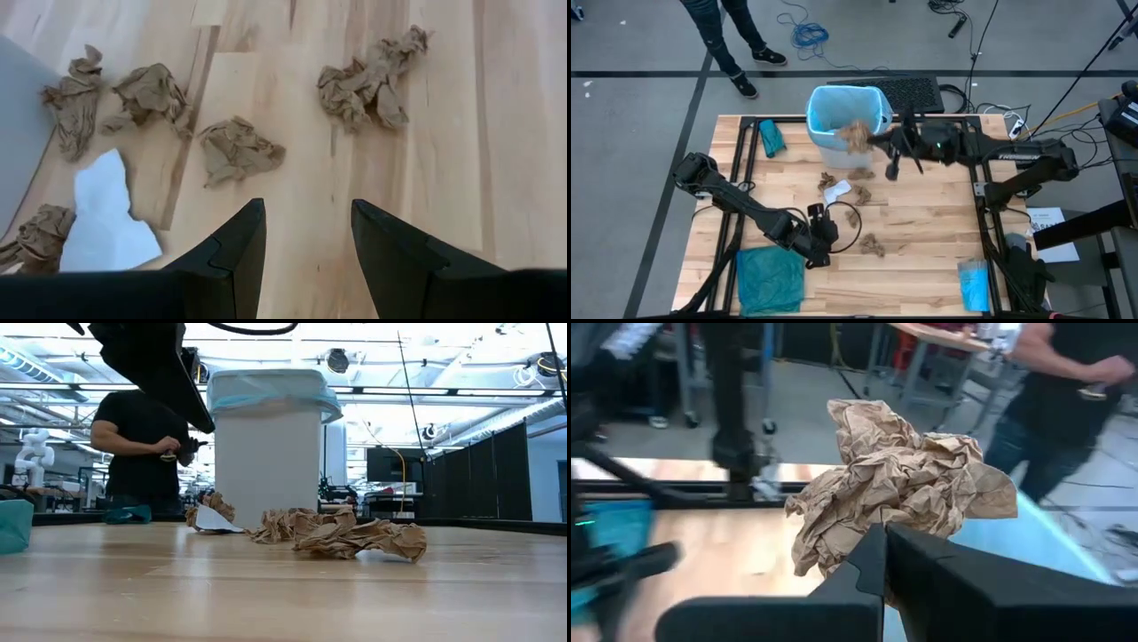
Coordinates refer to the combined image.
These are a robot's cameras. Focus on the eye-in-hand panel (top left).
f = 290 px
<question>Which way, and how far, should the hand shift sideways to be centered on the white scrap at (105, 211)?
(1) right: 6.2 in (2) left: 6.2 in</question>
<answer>2</answer>
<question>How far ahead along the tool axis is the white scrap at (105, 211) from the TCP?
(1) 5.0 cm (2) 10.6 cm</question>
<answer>2</answer>
